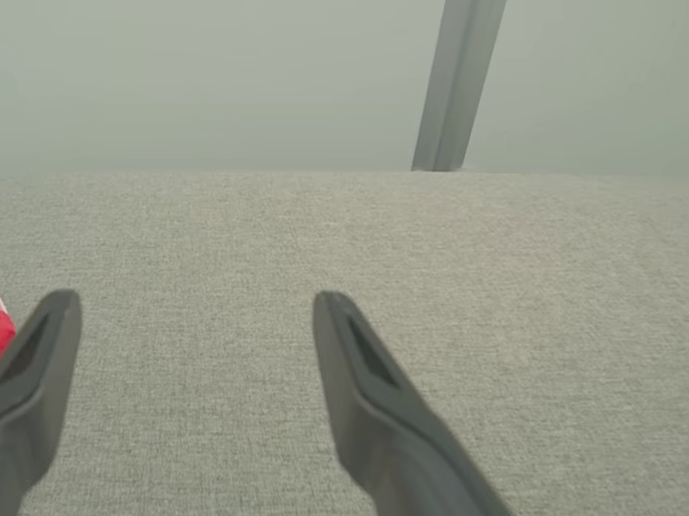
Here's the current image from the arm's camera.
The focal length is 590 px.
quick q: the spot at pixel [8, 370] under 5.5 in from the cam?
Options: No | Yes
Yes
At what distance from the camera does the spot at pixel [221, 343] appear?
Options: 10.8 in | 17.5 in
10.8 in
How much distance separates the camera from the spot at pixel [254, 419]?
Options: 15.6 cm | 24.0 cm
24.0 cm
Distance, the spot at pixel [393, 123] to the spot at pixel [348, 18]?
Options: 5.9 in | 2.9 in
5.9 in
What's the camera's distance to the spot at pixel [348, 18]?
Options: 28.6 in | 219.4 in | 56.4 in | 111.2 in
28.6 in
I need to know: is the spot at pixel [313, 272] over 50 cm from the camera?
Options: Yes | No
No
